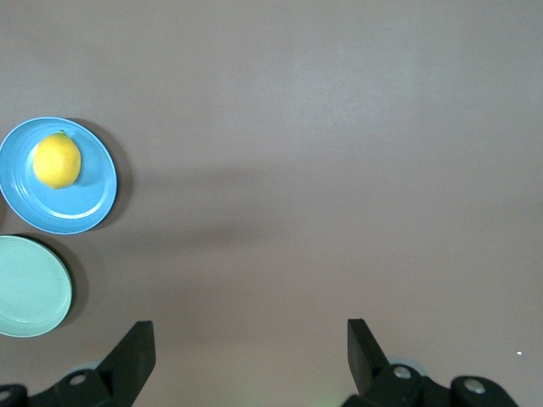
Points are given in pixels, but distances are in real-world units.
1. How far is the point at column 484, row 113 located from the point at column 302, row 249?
38.5 cm
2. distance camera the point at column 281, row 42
52.3 cm
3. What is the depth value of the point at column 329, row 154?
56.0 cm
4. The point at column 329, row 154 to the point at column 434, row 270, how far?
29.3 cm
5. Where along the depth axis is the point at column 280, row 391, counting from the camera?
65.5 cm
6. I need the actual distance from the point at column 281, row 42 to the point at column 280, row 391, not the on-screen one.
64.8 cm
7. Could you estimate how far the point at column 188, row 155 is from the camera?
56.1 cm
